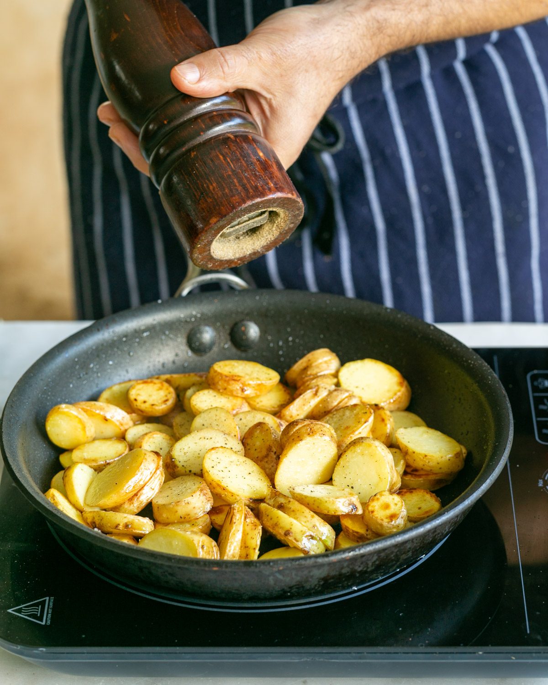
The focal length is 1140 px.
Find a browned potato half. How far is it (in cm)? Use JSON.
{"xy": [180, 543], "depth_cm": 61.8}
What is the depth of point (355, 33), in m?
0.79
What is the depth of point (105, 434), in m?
0.74
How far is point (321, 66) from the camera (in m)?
0.74
